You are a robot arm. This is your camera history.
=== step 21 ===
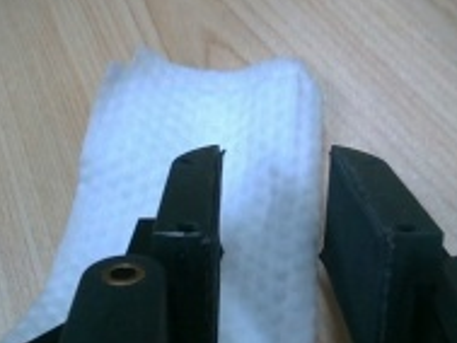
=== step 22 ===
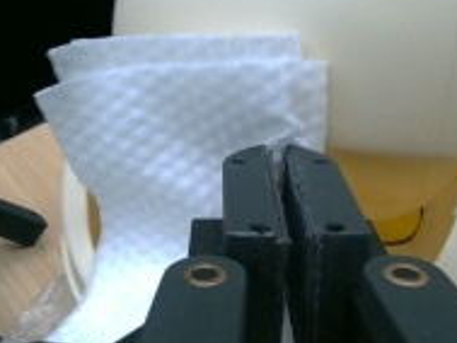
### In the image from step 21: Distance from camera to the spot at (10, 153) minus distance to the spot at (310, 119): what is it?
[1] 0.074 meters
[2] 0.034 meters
2

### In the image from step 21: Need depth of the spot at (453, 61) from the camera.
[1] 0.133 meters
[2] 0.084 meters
1

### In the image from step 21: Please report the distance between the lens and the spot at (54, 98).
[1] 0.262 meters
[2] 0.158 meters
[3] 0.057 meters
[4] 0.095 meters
2

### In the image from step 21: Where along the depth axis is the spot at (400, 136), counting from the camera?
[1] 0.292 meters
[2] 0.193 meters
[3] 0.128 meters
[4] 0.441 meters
3

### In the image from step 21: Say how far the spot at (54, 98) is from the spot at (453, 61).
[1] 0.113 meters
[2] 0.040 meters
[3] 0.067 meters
1

